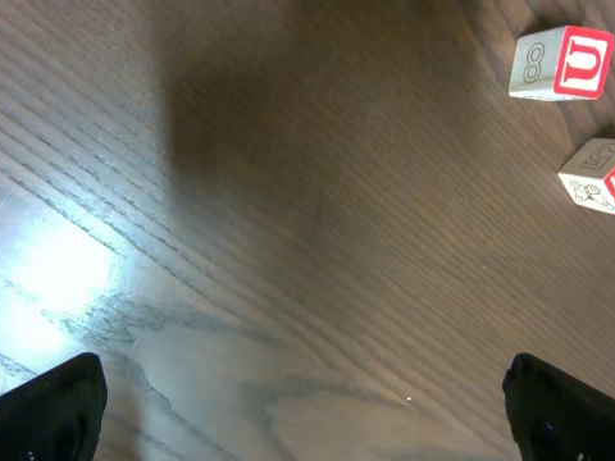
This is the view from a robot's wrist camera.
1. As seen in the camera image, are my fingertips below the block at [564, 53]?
yes
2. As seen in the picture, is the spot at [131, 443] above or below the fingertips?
below
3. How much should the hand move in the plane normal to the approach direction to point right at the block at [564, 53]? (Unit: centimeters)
right: 12.4 cm and up: 6.2 cm
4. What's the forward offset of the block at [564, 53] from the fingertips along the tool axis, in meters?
around 0.141 m
